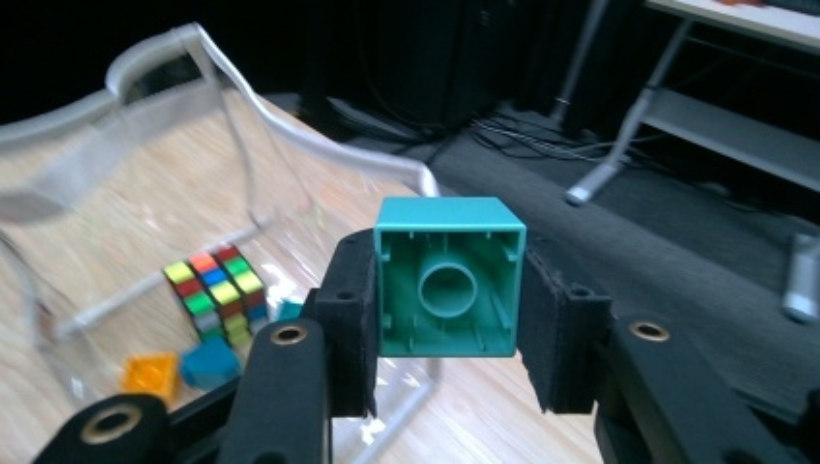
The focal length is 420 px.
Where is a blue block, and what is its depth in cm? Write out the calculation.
Position in the image: (209, 366)
Edges: (182, 378), (233, 353)
Size in pixels = sqrt((233 - 182)^2 + (378 - 353)^2) = 57 px
True size ≈ 3.8 cm
Depth = focal length * true size / size in pixels = 420 * 3.8 / 57 = 28.0 cm
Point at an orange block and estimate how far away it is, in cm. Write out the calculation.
Position in the image: (151, 370)
Edges: (126, 365), (176, 380)
Size in pixels = sqrt((176 - 126)^2 + (380 - 365)^2) = 52 px
True size ≈ 3.9 cm
Depth = focal length * true size / size in pixels = 420 * 3.9 / 52 = 31.5 cm
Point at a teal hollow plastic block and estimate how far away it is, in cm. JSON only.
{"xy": [451, 240], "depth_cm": 9.5}
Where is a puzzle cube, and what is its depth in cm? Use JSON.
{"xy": [215, 281], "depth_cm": 31.4}
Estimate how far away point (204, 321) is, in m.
0.30
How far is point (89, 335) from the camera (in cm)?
33.1
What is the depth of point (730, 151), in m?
1.55
